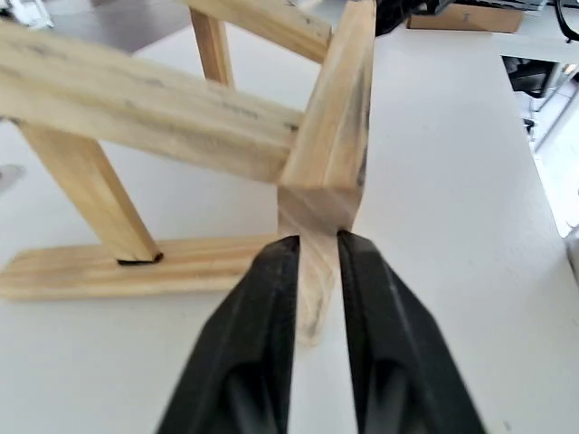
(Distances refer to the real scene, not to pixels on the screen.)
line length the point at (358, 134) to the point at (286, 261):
59 mm
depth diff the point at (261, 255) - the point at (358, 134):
-25 mm
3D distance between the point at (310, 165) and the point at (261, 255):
36 mm
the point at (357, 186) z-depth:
91 mm
